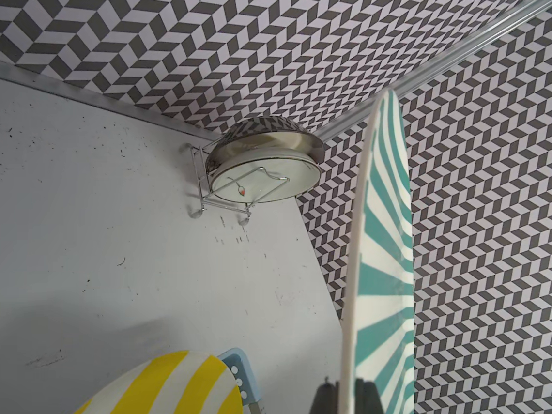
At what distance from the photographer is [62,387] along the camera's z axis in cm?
33.3

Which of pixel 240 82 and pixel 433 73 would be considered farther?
pixel 433 73

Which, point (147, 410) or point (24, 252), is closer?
point (147, 410)

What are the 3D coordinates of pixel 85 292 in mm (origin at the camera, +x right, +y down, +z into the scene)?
(-199, 86, 383)

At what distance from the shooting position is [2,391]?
0.30 metres

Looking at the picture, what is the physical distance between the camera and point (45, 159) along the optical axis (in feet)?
1.35

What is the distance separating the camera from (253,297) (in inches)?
23.51

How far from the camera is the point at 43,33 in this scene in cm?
39.3

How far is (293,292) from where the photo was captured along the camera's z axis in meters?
0.71

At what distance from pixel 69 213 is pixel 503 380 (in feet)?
2.73

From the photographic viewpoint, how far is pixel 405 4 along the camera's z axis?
507 millimetres

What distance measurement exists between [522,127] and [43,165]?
806 millimetres

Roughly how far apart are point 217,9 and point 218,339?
41.9 centimetres

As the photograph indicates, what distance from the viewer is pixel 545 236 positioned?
1.957 ft

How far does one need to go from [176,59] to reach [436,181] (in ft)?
1.86

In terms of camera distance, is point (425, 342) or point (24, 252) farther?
point (425, 342)

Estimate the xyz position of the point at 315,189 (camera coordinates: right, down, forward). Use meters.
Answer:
(0.117, -0.043, 0.859)

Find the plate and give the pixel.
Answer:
(381,251)
